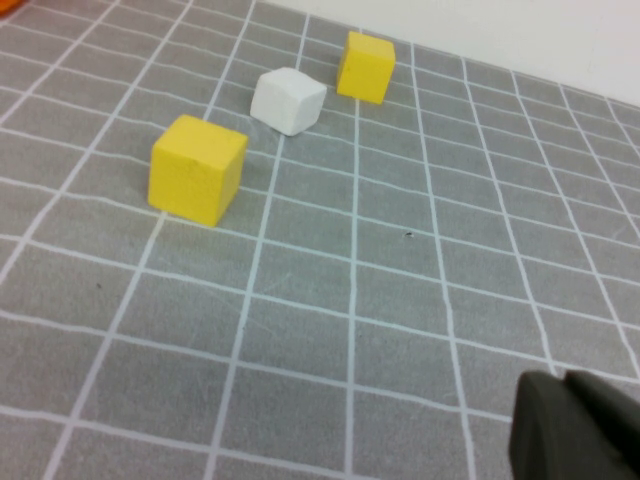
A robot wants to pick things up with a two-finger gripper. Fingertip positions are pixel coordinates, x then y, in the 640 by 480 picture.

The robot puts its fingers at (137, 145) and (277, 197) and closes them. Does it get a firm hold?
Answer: Yes

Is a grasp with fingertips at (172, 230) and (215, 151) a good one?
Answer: Yes

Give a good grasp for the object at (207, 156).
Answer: [[141, 166], [250, 205]]

